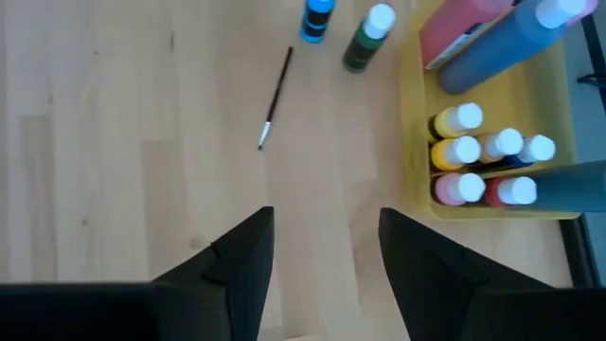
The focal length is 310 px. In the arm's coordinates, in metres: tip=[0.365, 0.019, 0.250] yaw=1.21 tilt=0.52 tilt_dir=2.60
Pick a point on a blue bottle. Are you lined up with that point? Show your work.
Blue bottle: at (531, 27)
Where the gripper would land: (287, 218)
Offset right in the image ~ 0.214 m
Offset up in the image ~ 0.173 m
Image right, in the arm's axes = (cos(yaw), sin(yaw)) = (cos(1.21), sin(1.21)) = (0.353, 0.936)
Image up, in the arm's axes = (-sin(yaw), cos(yaw)) = (-0.936, 0.353)
Move = offset right * image right + offset up * image up = 0.214 * (0.353, 0.936) + 0.173 * (-0.936, 0.353) = (-0.086, 0.261) m
New position = tip + move = (0.365, 0.019) + (-0.086, 0.261) = (0.279, 0.280) m
Distance to move = sqrt((-0.086)**2 + 0.261**2) = 0.275 m
Lined up (within 0.02 m)? 0.275 >= 0.02, so no
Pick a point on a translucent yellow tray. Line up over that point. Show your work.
Translucent yellow tray: at (523, 98)
Where the gripper would land: (287, 218)
Offset right in the image ~ 0.326 m
Offset up in the image ~ 0.166 m
Image right, in the arm's axes = (cos(yaw), sin(yaw)) = (cos(1.21), sin(1.21)) = (0.353, 0.936)
Image up, in the arm's axes = (-sin(yaw), cos(yaw)) = (-0.936, 0.353)
Move = offset right * image right + offset up * image up = 0.326 * (0.353, 0.936) + 0.166 * (-0.936, 0.353) = (-0.040, 0.364) m
New position = tip + move = (0.365, 0.019) + (-0.040, 0.364) = (0.325, 0.383) m
Distance to move = sqrt((-0.040)**2 + 0.364**2) = 0.366 m
Lined up before moving (within 0.02 m)? 0.366 >= 0.02, so no
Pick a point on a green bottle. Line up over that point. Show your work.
Green bottle: at (375, 26)
Where the gripper would land: (287, 218)
Offset right in the image ~ 0.081 m
Offset up in the image ~ 0.191 m
Image right, in the arm's axes = (cos(yaw), sin(yaw)) = (cos(1.21), sin(1.21)) = (0.353, 0.936)
Image up, in the arm's axes = (-sin(yaw), cos(yaw)) = (-0.936, 0.353)
Move = offset right * image right + offset up * image up = 0.081 * (0.353, 0.936) + 0.191 * (-0.936, 0.353) = (-0.150, 0.143) m
New position = tip + move = (0.365, 0.019) + (-0.150, 0.143) = (0.215, 0.162) m
Distance to move = sqrt((-0.150)**2 + 0.143**2) = 0.207 m
Lined up before moving (within 0.02 m)? 0.207 >= 0.02, so no
